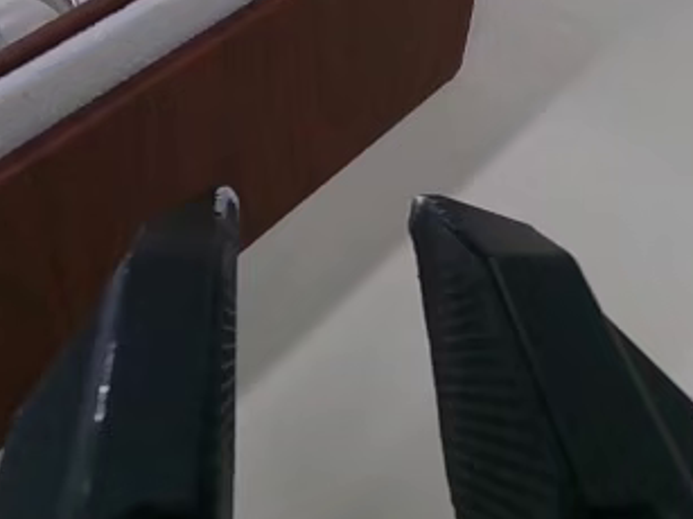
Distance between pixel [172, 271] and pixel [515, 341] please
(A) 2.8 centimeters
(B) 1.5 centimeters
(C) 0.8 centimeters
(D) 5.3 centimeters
A
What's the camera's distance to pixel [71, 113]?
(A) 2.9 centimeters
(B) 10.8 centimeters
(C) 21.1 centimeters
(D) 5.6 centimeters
B
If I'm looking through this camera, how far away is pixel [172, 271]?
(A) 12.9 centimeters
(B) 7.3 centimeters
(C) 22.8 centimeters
B
